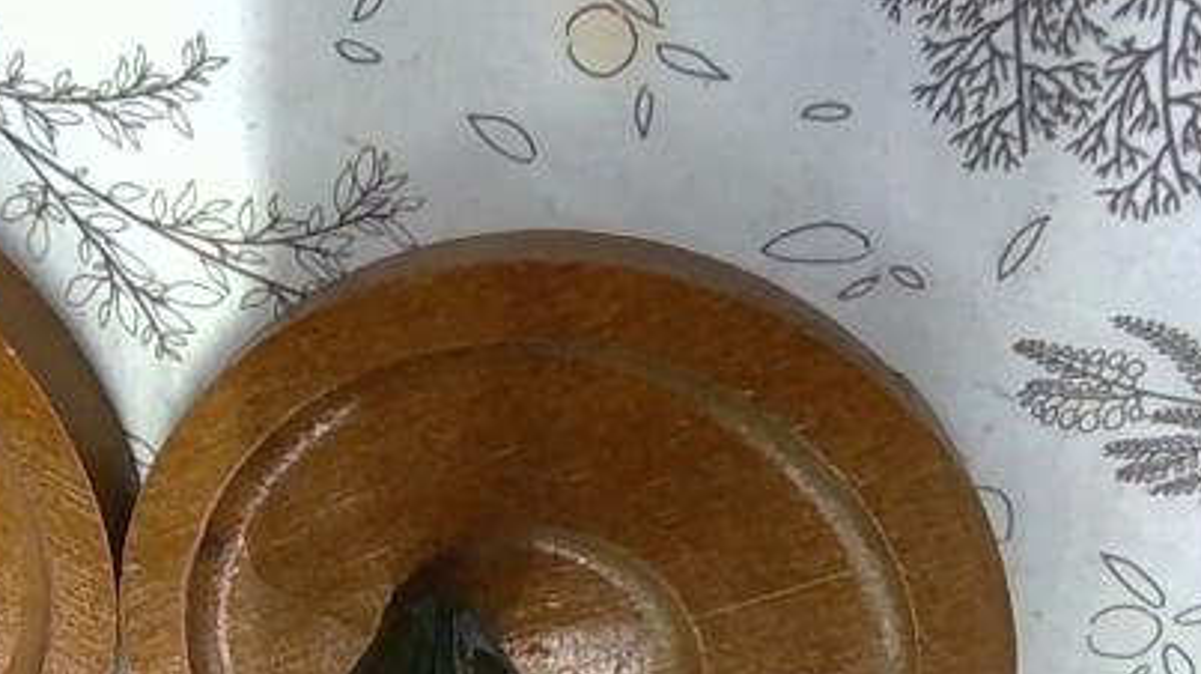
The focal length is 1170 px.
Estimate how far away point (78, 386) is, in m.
0.144
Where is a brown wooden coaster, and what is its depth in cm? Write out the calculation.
Position in the image: (713, 526)
Endpoints: (139, 504), (993, 544)
Apparent size = √((993 − 139)² + (544 − 504)²) = 855 px
Physical size ≈ 10.0 cm
Depth = focal length × physical size ÷ apparent size = 1170 × 10.0 ÷ 855 = 13.7 cm
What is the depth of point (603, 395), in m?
0.130
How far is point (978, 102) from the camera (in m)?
0.117
